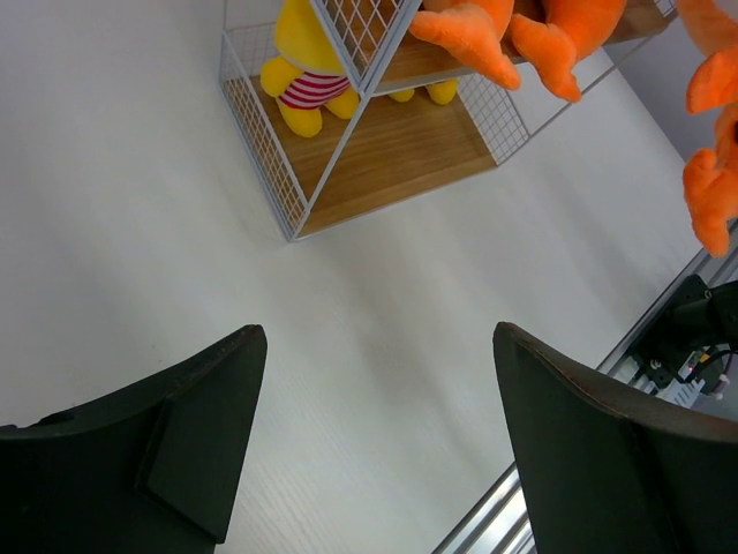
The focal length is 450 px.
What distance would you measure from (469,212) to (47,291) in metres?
0.451

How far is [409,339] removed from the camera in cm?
49.1

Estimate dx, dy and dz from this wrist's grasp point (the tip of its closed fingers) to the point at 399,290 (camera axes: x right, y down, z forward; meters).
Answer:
(0.027, -0.005, 0.354)

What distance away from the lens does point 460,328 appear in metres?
0.518

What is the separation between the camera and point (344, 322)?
1.544ft

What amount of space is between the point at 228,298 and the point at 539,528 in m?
0.378

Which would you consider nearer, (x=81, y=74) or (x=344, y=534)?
(x=344, y=534)

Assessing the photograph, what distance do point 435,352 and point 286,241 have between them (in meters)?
0.201

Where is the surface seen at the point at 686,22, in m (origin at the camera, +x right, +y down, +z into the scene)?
(0.196, -0.161, 0.281)

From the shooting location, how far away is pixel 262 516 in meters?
0.395

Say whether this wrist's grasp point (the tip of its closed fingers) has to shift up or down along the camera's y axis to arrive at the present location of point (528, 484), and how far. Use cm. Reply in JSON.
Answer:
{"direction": "down", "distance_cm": 3.3}

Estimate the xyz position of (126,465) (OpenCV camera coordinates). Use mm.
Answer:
(-39, 29, 70)

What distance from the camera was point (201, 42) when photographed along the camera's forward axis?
1.645 feet

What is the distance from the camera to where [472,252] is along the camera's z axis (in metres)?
0.552

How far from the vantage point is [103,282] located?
0.401m

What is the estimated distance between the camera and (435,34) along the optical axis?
0.224 metres

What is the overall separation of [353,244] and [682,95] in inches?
25.44

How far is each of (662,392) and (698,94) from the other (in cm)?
47.9

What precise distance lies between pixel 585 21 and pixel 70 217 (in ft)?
1.456

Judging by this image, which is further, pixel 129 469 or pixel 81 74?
pixel 81 74

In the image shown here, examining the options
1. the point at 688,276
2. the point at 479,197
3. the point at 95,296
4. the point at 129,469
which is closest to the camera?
the point at 129,469

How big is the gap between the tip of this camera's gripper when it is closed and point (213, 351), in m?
0.054

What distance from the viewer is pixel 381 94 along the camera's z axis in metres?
0.268

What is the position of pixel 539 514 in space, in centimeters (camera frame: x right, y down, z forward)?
(3.9, 5.6, 10.5)

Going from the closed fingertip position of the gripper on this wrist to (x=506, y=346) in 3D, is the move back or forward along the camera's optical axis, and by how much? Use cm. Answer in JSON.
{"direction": "back", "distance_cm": 1.8}

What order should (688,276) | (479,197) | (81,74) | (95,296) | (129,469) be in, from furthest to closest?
(688,276)
(479,197)
(81,74)
(95,296)
(129,469)

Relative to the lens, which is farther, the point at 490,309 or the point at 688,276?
the point at 688,276
